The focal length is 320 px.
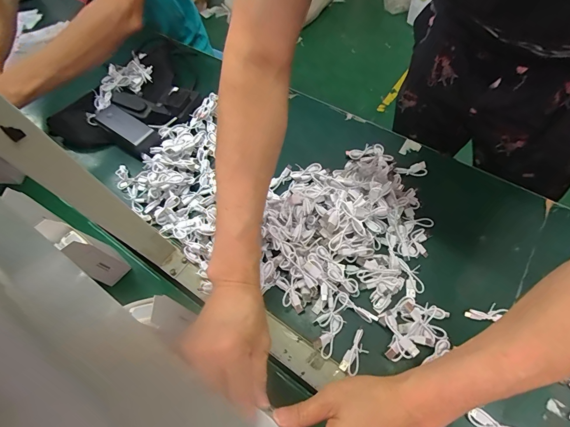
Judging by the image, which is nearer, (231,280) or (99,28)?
(231,280)

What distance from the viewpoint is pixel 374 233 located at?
1.606 ft

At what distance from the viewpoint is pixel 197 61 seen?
795 mm

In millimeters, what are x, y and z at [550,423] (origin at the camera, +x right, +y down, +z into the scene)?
(318, 252, 367)

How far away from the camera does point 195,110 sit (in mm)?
680

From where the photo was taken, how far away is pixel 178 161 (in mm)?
598

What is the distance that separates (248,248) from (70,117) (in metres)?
0.53

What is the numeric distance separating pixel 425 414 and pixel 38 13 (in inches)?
53.29

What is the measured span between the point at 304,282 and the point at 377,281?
0.10m

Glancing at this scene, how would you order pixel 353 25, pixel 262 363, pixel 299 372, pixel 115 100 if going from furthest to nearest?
1. pixel 353 25
2. pixel 115 100
3. pixel 299 372
4. pixel 262 363

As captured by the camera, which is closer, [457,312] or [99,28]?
[457,312]

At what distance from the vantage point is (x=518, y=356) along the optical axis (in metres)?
0.25

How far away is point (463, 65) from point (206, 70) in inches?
21.92

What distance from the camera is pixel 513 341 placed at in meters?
0.26

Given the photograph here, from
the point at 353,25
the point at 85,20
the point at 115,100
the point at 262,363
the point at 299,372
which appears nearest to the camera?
the point at 262,363

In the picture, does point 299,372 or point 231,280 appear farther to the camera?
point 299,372

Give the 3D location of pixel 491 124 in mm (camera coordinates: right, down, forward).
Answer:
(369, -160, 555)

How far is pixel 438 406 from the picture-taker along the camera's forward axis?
0.28 m

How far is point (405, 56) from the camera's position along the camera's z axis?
207.3 cm

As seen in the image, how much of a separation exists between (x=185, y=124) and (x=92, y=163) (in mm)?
231

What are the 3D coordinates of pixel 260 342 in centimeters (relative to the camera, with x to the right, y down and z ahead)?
(-2.5, 13.7, 34.5)

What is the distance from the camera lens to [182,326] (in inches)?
17.32

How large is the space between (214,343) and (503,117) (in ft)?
1.87
